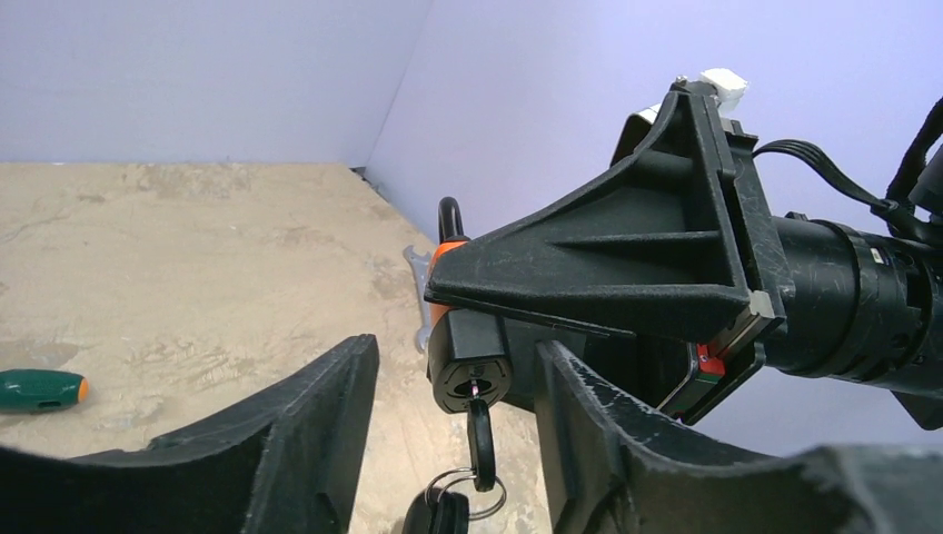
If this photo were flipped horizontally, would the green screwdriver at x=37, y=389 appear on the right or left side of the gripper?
Right
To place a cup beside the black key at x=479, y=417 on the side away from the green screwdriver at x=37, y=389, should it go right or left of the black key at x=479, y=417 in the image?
Right
